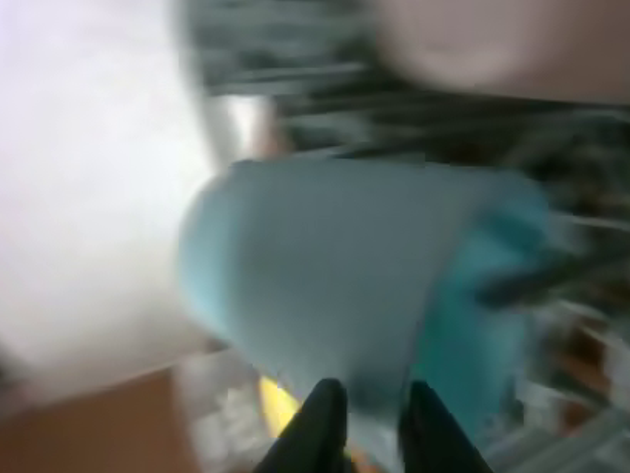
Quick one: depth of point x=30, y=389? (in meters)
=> ~1.072 m.
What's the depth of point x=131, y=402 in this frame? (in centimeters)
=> ~124.4 cm.
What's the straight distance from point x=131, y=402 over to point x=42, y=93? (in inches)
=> ~39.1 in.
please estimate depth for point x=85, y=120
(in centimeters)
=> ~46.1 cm.
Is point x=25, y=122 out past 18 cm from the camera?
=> Yes.
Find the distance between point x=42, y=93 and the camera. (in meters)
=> ~0.418 m.
